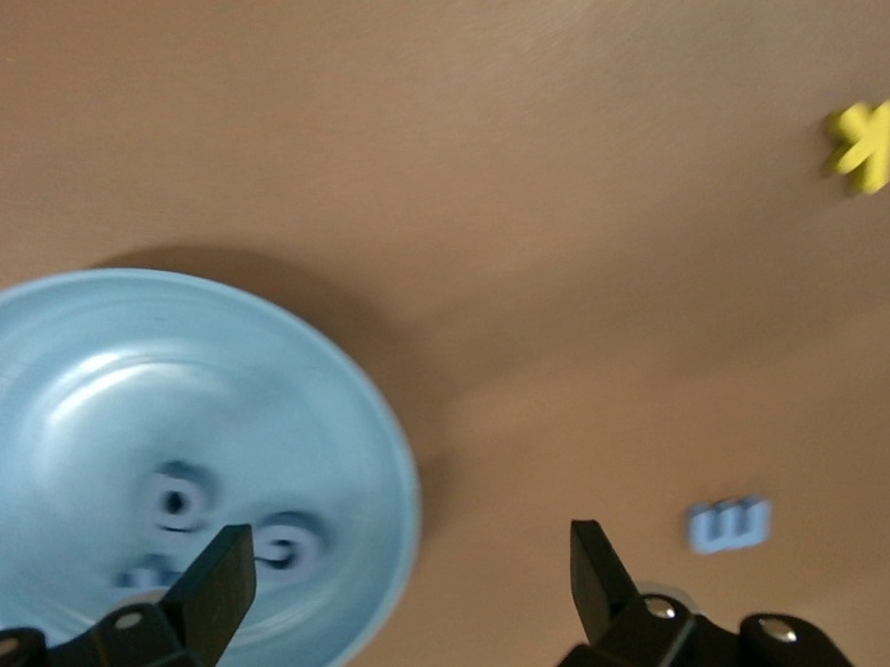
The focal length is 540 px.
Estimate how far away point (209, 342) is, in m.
0.21
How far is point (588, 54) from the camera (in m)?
0.20
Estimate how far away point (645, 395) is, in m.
0.24
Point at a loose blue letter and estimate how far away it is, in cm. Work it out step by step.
Location: (726, 523)
Edge pixels: (686, 532), (769, 518)
Size in the image = sqrt((769 - 686)^2 + (532 - 518)^2) = 84 px
Physical size ≈ 4.1 cm
Distance = focal length * physical size / size in the image = 540 * 4.1 / 84 = 26.4 cm
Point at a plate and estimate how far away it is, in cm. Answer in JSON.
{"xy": [84, 418], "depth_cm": 21.4}
